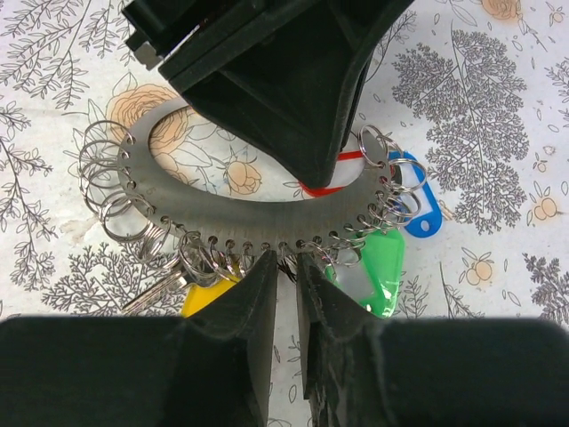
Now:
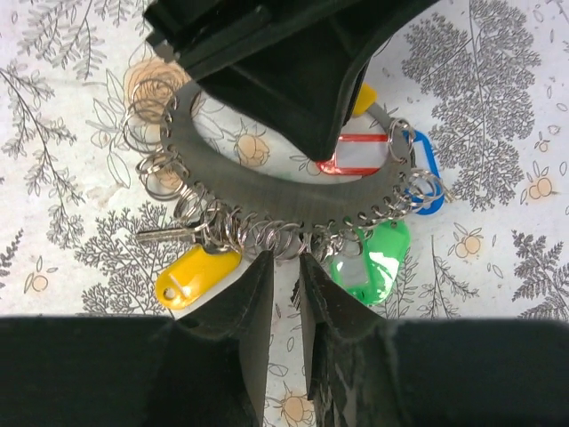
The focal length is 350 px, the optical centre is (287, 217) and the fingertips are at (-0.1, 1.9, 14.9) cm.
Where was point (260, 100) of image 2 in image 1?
[252, 119]
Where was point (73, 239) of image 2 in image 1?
[41, 280]
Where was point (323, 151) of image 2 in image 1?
[320, 175]
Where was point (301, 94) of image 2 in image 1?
[295, 107]
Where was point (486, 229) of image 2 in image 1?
[496, 253]
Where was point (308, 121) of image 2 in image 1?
[304, 140]
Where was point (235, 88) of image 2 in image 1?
[224, 104]
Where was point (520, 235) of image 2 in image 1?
[532, 258]
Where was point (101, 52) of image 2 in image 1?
[84, 83]
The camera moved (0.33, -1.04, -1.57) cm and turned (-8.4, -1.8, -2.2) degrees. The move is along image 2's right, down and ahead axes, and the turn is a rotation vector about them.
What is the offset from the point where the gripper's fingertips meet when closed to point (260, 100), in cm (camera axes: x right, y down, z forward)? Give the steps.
Match in image 1: (252, 119)
Lens distortion: small
With the camera's turn undone = (252, 119) rotated by (8.4, 1.8, 2.2) degrees = (266, 60)
Shift in y = 60 - 100 = -40 px
Pixels from centre = 60 - 217 = -157 px
Depth = (focal length * move down - pixels from centre * move ahead) / shift = (350 * (-1.04) - (-157) * (-1.57)) / (-40) = (-364 - 246.49) / (-40) = -610.49 / (-40) = 15.3 cm
Right of the camera = (x - centre x) * depth / focal length = (260 - 287) * 15.3 / 350 = -1.2 cm
Down from the camera = (y - centre y) * depth / focal length = (100 - 217) * 15.3 / 350 = -5.1 cm
Offset = (right, down, depth) - fingertips = (-1.2, -5.1, 15.3) - (-0.1, 1.9, 14.9) = (-1.1, -7.0, 0.4) cm
Would closing now pinch that exact spot? no
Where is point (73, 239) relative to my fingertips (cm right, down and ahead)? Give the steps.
Match in image 1: (41, 280)
Lens distortion: small
With the camera's turn undone = (41, 280) rotated by (8.4, 1.8, 2.2) degrees = (59, 218)
Shift in y = 218 - 239 = -21 px
Pixels from centre = 218 - 217 = 1 px
Depth = (focal length * move down - pixels from centre * move ahead) / shift = (350 * (-1.04) - 1 * (-1.57)) / (-21) = (-364 - (-1.57)) / (-21) = -362.43 / (-21) = 17.3 cm
Right of the camera: about -10.8 cm
Down from the camera: about 1.1 cm
Offset = (right, down, depth) - fingertips = (-10.8, 1.1, 17.3) - (-0.1, 1.9, 14.9) = (-10.7, -0.8, 2.4) cm
Would closing now pinch that exact spot? no
